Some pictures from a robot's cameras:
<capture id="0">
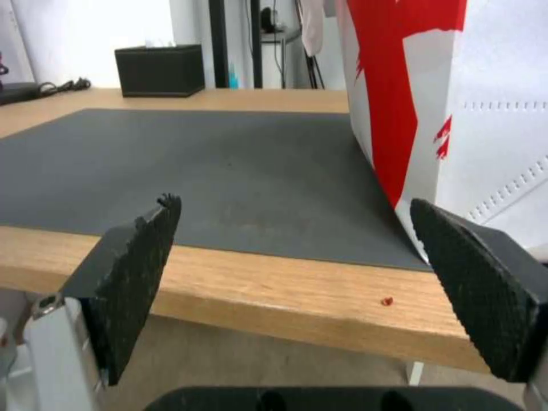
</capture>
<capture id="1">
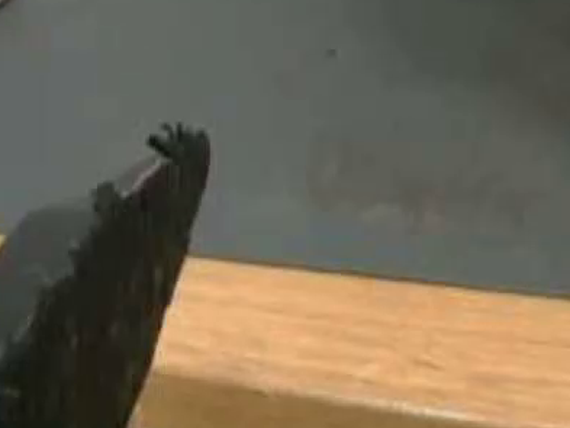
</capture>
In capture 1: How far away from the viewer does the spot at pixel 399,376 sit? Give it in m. Around 0.236 m.
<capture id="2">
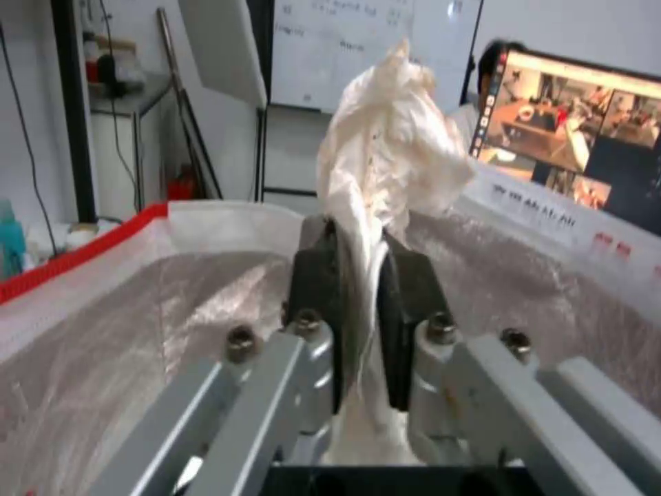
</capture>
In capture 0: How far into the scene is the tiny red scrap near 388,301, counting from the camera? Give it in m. Around 0.226 m.
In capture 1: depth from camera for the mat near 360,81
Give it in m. Around 0.380 m.
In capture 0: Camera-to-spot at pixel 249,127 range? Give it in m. Around 0.541 m.
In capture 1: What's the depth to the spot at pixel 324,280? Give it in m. Around 0.271 m.
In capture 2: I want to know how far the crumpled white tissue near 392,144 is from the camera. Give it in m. Around 0.128 m.
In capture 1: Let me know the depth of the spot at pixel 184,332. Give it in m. Around 0.267 m.
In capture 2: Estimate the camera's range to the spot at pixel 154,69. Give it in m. Around 2.437 m.
